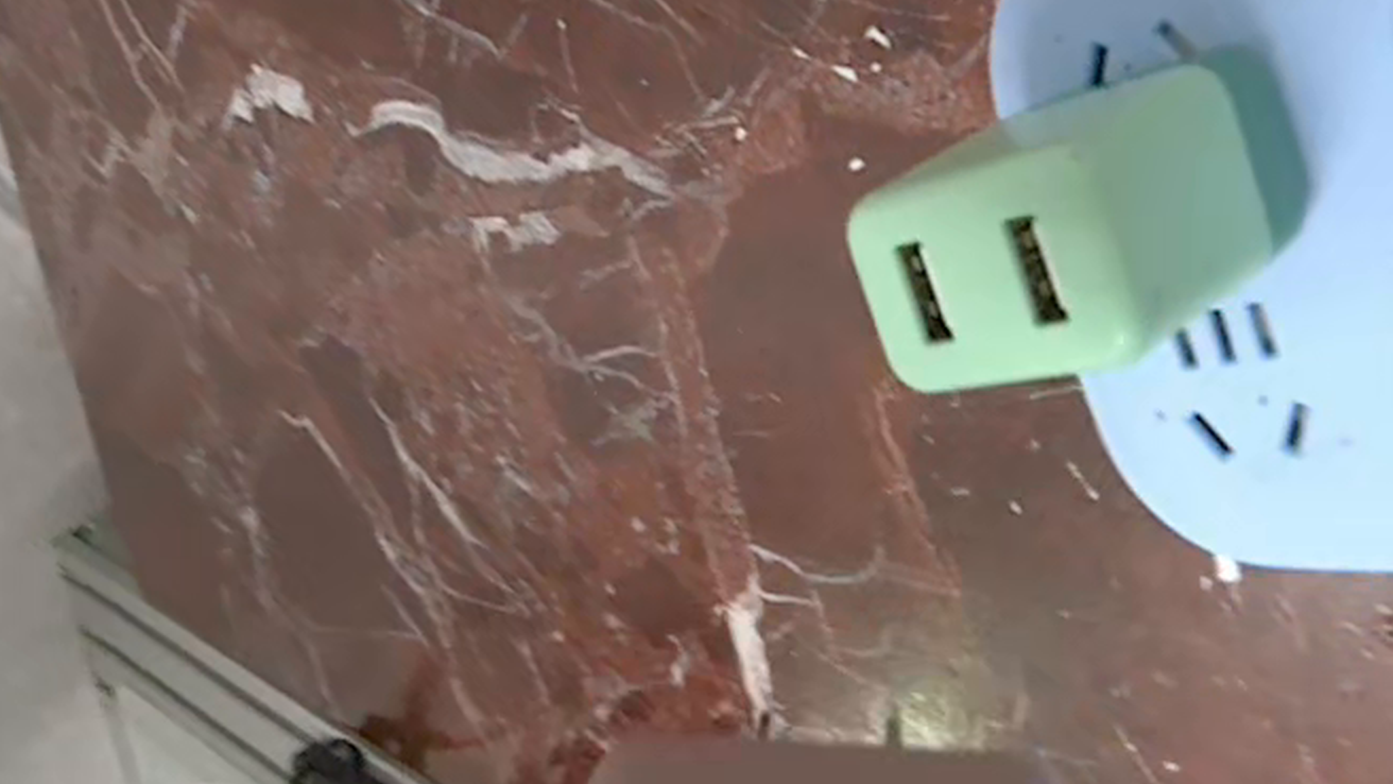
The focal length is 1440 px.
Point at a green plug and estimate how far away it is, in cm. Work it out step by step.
Location: (1052, 245)
Opposite edges: (869, 307), (1261, 176)
Size in pixels = √((1261 - 869)² + (307 - 176)²) = 413 px
Physical size ≈ 5.1 cm
Distance = focal length × physical size / size in pixels = 1440 × 5.1 / 413 = 17.8 cm
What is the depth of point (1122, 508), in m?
0.27
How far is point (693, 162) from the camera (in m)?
0.32
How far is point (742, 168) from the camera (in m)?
0.31
